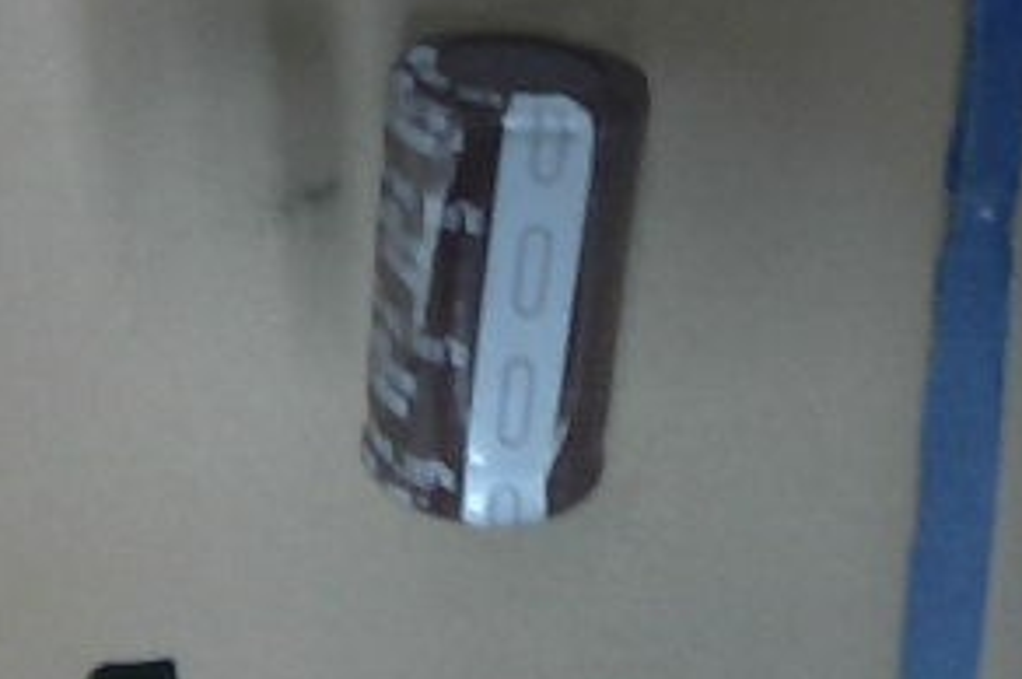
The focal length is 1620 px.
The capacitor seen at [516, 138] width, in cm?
About 2.8 centimetres across.
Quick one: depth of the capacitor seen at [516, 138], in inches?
The camera is 6.8 inches from the capacitor seen at [516, 138].
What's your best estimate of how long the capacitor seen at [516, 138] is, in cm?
Somewhere around 5.6 centimetres.
